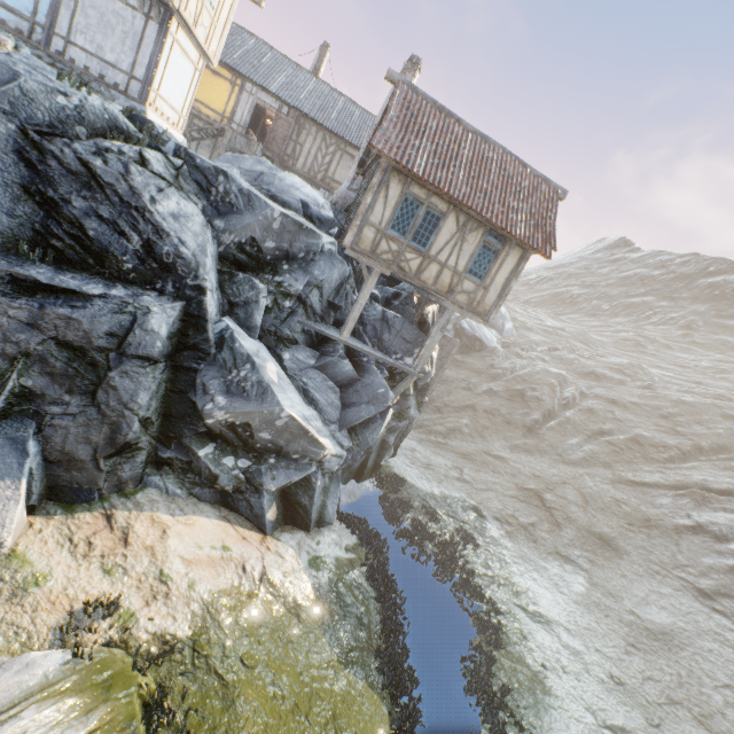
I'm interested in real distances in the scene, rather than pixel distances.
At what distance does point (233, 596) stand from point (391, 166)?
12967mm

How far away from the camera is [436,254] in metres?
13.1

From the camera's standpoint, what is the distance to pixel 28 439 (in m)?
7.07

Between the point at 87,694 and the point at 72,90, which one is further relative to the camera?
the point at 72,90

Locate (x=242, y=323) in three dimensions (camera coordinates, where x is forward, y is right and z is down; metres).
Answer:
(11.09, -3.76, -1.30)

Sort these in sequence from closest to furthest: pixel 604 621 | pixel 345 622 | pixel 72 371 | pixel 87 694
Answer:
pixel 87 694, pixel 72 371, pixel 345 622, pixel 604 621

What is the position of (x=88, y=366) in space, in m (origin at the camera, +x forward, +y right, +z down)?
(7.44, -5.64, -0.01)

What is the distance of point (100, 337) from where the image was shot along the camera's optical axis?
737 centimetres

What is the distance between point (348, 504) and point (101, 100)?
1573 centimetres

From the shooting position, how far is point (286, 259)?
1242 cm

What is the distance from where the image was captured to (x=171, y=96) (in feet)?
44.0

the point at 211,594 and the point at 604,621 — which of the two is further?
the point at 604,621

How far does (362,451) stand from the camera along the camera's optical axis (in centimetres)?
1802

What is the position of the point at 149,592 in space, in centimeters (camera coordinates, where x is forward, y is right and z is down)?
(741, -439, 455)

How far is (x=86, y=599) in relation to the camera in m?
6.43

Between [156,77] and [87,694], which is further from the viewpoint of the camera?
[156,77]

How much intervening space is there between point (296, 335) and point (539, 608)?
14.9 meters

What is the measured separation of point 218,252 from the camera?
1046 centimetres

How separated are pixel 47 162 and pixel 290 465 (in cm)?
936

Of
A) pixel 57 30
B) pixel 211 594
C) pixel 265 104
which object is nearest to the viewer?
pixel 211 594

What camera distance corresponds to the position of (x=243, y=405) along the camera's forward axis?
1000 cm

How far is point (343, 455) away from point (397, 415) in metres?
6.50

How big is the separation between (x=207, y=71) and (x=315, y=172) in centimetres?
747
